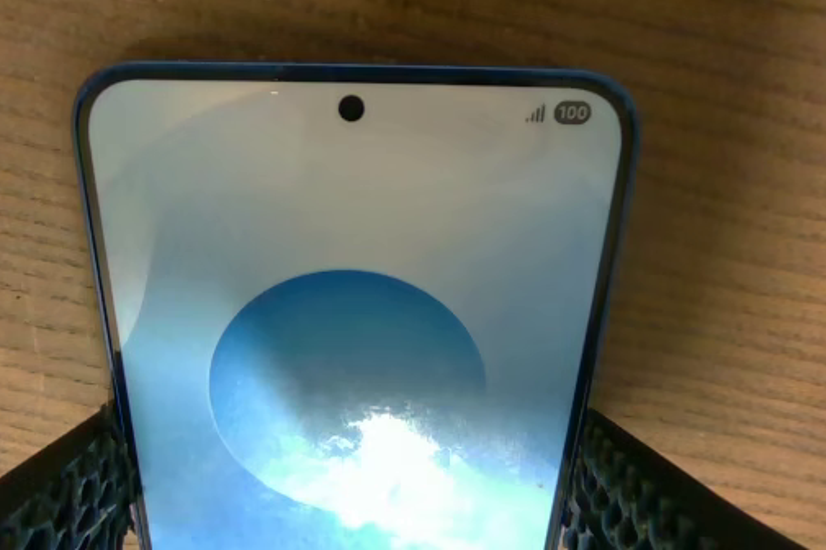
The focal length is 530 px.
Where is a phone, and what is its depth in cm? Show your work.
Location: (354, 215)
Endpoints: (102, 306), (604, 306)
Span in the image = 604 - 102 = 502 px
Real span: about 7.3 cm
Depth = focal length * real span / span in the image = 530 * 7.3 / 502 = 7.7 cm
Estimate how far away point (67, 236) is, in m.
0.082
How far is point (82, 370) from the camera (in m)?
0.090
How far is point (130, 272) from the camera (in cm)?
7.5
